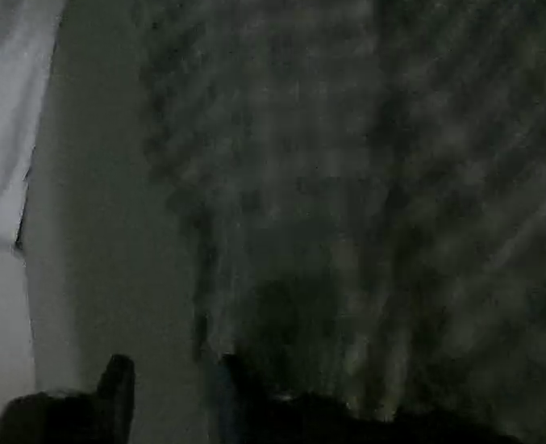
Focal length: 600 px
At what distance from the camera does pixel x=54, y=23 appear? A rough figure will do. From the lens, pixel x=54, y=23 is about 65 centimetres away.
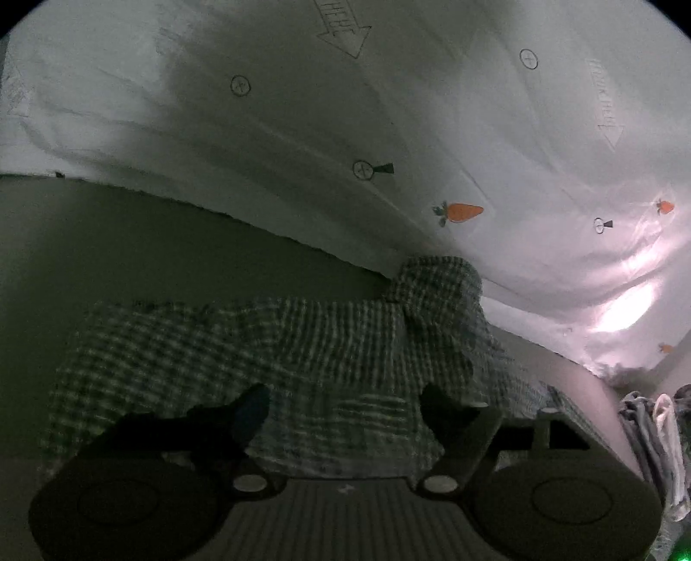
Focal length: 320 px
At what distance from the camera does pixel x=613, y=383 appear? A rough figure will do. From the lens, pixel x=613, y=383 is about 58 centimetres away.
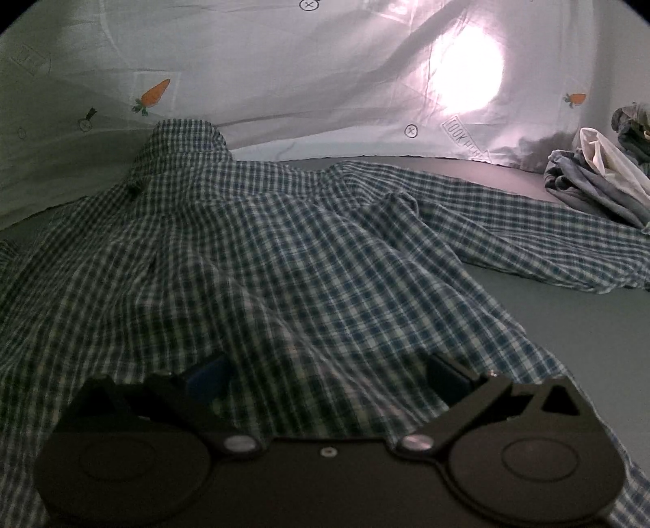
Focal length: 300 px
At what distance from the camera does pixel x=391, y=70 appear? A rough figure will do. From the lens, pixel x=391, y=70 is about 41 centimetres away.
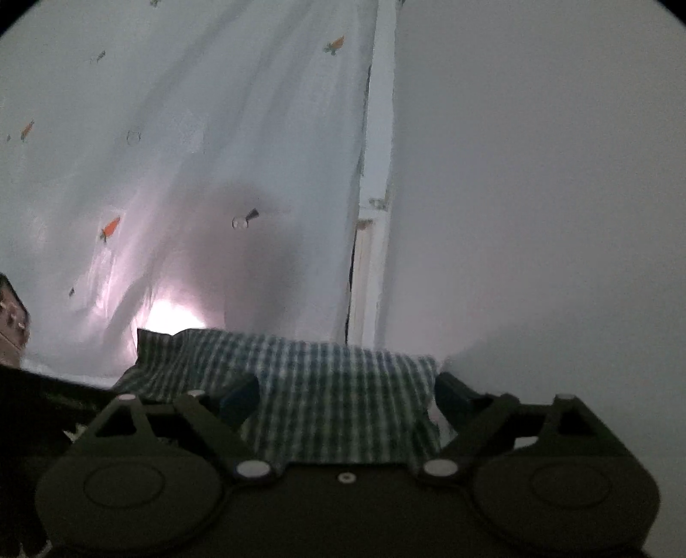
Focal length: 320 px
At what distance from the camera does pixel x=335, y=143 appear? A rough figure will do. From the lens, pixel x=335, y=143 is about 49 centimetres away.
